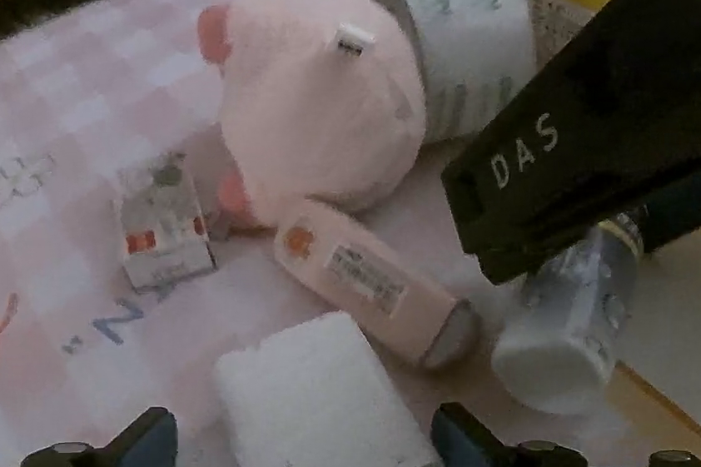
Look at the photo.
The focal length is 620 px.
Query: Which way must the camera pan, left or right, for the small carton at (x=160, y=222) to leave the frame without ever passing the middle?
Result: right
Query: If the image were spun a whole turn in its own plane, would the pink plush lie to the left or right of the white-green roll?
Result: left
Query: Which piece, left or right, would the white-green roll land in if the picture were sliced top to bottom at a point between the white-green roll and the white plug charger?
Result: right
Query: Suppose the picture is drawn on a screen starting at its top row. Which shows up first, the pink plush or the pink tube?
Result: the pink plush
